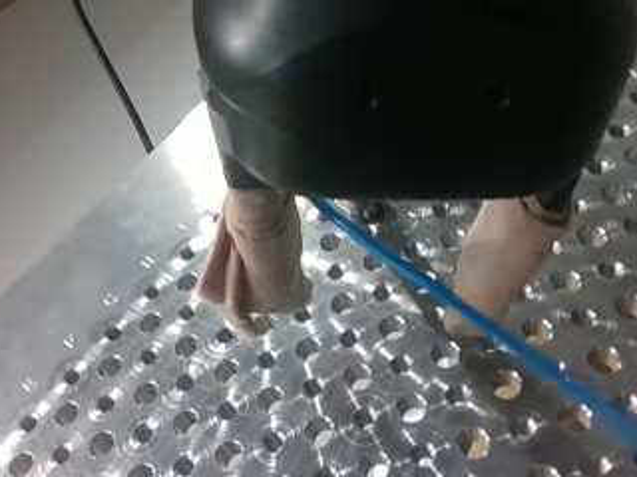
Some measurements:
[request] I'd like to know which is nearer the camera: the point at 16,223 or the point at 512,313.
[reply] the point at 512,313
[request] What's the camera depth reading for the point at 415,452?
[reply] about 166mm
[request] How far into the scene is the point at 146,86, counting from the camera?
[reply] about 1569mm
